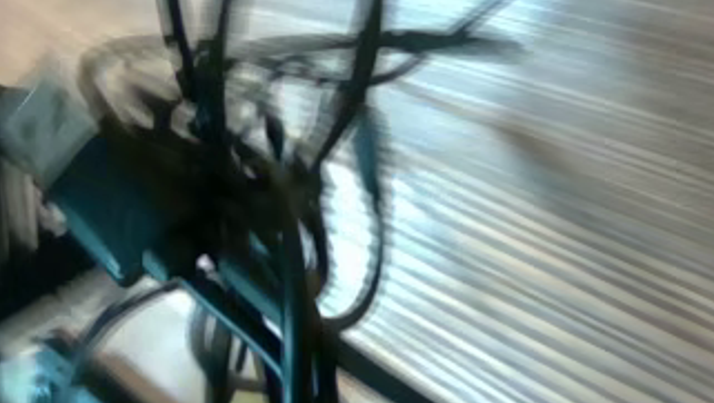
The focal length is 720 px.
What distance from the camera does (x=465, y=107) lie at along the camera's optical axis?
0.279 m

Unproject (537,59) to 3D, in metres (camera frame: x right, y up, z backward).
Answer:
(0.063, 0.051, -0.259)

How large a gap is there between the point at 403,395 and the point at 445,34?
0.160 metres

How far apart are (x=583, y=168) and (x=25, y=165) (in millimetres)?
194

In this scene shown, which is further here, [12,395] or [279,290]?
[12,395]

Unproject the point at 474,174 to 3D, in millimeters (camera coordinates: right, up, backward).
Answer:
(45, 11, -284)

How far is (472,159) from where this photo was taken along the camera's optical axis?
0.928ft

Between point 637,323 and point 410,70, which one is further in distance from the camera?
point 410,70

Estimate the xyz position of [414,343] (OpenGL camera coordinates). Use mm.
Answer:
(25, -62, -320)

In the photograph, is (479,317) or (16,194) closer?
(16,194)

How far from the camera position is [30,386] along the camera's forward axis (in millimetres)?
501

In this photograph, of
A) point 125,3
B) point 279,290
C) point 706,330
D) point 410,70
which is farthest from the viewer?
point 125,3

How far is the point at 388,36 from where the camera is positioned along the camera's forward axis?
293 mm

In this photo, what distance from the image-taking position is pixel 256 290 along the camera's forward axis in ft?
0.360

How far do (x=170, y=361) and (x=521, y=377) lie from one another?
9.17 inches

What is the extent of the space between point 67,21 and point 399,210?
255 mm

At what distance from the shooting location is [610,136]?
0.249 meters

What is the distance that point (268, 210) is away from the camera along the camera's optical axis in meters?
0.112

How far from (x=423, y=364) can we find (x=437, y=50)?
0.135m

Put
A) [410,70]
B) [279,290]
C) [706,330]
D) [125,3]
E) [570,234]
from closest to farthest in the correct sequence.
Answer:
1. [279,290]
2. [706,330]
3. [570,234]
4. [410,70]
5. [125,3]

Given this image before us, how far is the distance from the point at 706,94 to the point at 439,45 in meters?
0.096

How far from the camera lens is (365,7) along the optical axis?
0.973 ft

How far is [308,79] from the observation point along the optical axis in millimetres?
322
